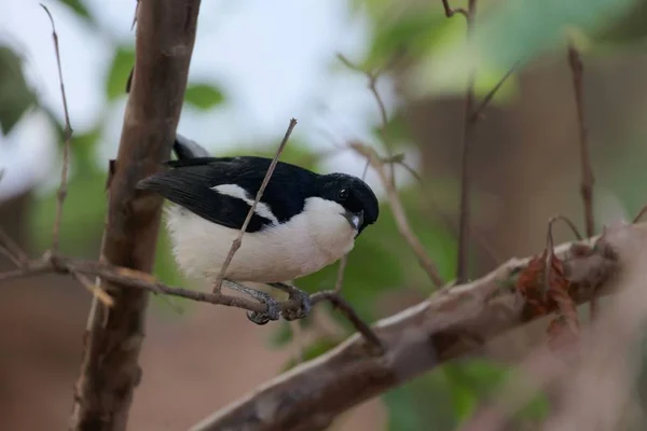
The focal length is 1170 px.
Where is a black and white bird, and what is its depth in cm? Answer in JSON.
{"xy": [274, 227], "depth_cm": 69.3}
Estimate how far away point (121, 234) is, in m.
0.732
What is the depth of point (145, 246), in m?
0.742
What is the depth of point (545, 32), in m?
0.527
